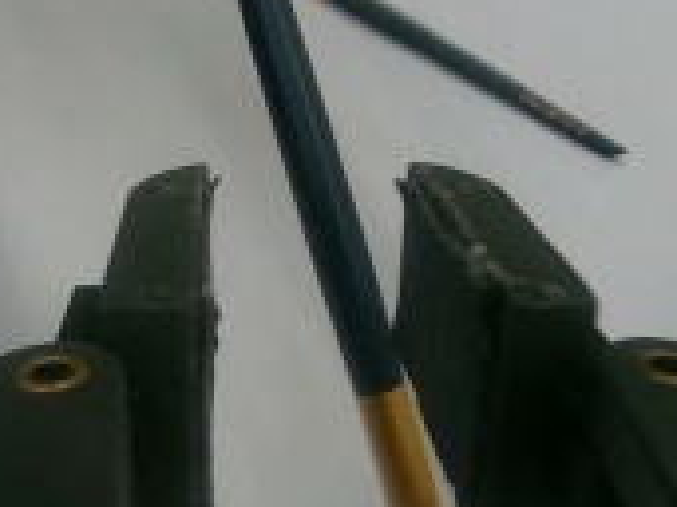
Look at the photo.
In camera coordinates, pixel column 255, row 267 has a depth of 211 mm.
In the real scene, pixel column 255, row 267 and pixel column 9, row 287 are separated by 59 mm, point to point.
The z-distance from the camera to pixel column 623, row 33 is 343 mm.
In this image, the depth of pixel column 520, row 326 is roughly 78 mm.
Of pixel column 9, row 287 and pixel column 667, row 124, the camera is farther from pixel column 667, row 124.
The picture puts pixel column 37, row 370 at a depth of 72 mm.
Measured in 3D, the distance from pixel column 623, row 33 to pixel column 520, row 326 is 295 mm.
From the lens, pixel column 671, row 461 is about 65 mm away.
